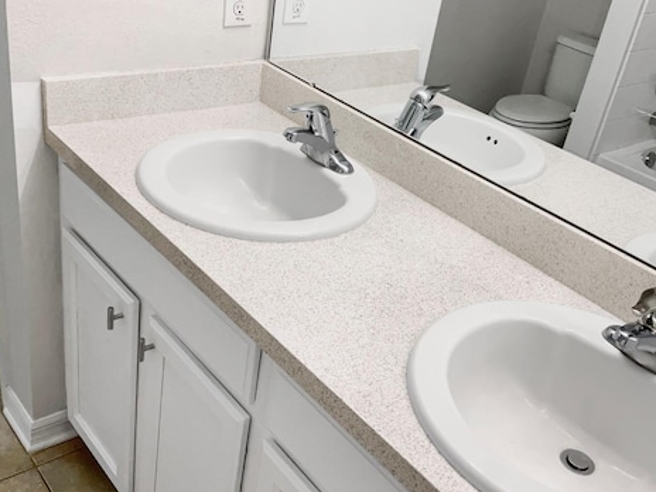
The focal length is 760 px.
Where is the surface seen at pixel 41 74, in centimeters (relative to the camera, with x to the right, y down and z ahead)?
(-56, -33, 147)

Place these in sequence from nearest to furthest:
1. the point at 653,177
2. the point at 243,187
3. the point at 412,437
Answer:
the point at 412,437, the point at 653,177, the point at 243,187

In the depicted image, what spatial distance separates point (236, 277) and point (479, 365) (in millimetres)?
374

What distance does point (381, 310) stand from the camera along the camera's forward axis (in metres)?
1.09

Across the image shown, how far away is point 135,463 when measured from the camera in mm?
1582

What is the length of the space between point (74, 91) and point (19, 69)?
11 cm

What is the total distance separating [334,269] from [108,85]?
700mm

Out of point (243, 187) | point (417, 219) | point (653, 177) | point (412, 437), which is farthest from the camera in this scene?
point (243, 187)

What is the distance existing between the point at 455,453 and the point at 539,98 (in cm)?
66

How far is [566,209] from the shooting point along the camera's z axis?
1228 millimetres

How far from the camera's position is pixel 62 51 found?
58.1 inches

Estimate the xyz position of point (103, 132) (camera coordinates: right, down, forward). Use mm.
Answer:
(-456, -232, 1536)

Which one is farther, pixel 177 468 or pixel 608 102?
pixel 177 468

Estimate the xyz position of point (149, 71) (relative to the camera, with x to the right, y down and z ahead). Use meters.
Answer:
(-0.38, -0.37, 1.61)

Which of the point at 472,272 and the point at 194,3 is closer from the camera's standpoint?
the point at 472,272

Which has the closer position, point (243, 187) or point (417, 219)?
point (417, 219)

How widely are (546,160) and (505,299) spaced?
263mm

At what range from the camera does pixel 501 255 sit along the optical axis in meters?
1.29

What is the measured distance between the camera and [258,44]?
1.77 m

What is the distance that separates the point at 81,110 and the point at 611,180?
1.02 meters

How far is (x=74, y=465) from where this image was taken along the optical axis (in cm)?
188

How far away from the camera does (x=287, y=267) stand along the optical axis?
3.82 feet

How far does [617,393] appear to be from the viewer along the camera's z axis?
1.05m
